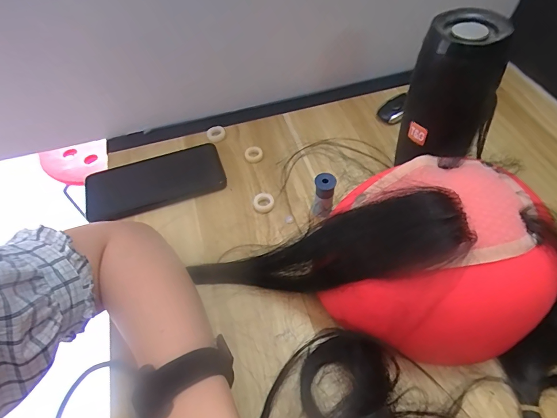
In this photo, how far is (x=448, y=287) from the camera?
236mm

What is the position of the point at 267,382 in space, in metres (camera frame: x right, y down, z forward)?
(-0.009, 0.145, 0.298)

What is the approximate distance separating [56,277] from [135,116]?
25.7cm

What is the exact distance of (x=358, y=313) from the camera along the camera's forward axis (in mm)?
277

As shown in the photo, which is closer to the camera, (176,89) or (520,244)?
(520,244)

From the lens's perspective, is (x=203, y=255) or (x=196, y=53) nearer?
(x=196, y=53)

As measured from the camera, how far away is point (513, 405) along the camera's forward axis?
0.280 m

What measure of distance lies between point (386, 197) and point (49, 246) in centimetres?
25.5

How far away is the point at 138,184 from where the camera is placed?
0.454 meters

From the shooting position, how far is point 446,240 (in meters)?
0.231

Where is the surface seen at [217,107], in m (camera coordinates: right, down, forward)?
(-0.084, -0.139, 0.488)

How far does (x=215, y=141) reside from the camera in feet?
1.546

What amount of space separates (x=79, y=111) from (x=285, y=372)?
0.365 metres

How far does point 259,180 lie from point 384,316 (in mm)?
226

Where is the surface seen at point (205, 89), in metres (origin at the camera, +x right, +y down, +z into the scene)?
(-0.087, -0.143, 0.428)

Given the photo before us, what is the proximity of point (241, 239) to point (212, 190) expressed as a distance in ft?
0.264

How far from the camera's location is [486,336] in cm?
27.0

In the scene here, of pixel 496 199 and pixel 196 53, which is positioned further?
pixel 196 53

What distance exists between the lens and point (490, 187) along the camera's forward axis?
0.258 meters

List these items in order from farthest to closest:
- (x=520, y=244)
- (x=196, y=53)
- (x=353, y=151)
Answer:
(x=353, y=151) > (x=196, y=53) > (x=520, y=244)

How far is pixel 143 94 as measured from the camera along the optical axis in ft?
1.301

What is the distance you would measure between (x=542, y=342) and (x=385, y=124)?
0.296 m

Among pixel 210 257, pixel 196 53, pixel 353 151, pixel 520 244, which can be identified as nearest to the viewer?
pixel 520 244
